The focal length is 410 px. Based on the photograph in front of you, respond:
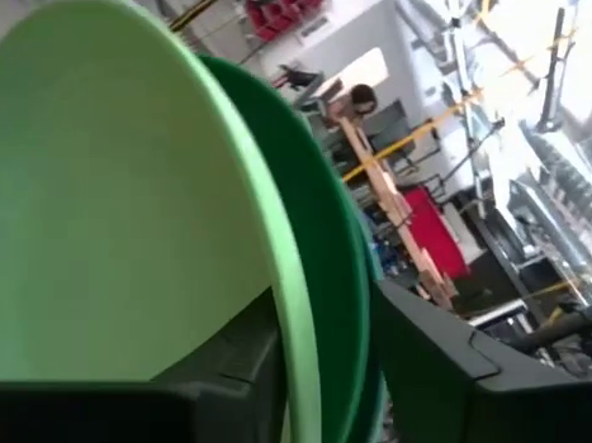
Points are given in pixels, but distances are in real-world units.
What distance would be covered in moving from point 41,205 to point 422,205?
2.511m

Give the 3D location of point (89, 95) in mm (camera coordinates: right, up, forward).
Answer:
(-80, 49, 158)

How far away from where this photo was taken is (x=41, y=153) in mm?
180

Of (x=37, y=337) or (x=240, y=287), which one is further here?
(x=37, y=337)

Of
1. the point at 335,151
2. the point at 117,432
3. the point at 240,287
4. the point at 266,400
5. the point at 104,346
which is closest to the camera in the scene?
the point at 117,432

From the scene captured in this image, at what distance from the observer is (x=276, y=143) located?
0.167 m

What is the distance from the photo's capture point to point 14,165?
7.27 inches

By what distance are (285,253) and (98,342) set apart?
0.123 metres

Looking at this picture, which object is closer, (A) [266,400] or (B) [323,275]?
(A) [266,400]

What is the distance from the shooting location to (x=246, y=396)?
56 millimetres

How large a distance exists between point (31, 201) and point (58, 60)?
71 mm

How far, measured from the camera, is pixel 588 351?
111.4 centimetres

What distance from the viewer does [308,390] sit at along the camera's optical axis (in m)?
0.082

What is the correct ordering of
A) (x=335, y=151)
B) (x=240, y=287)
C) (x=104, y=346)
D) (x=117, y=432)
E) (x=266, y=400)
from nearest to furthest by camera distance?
(x=117, y=432) → (x=266, y=400) → (x=240, y=287) → (x=104, y=346) → (x=335, y=151)

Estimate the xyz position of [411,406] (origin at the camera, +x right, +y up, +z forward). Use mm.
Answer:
(23, -37, 80)

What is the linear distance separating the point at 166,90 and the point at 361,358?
0.371ft

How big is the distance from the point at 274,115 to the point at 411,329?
116mm

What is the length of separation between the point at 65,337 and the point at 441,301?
248.3cm

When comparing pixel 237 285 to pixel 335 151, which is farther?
pixel 335 151

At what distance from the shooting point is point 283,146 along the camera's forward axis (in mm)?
166

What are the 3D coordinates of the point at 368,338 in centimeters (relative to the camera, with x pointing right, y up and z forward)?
(2.6, -4.2, 14.8)

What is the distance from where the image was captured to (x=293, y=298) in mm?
85

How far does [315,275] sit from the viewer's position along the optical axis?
155 mm
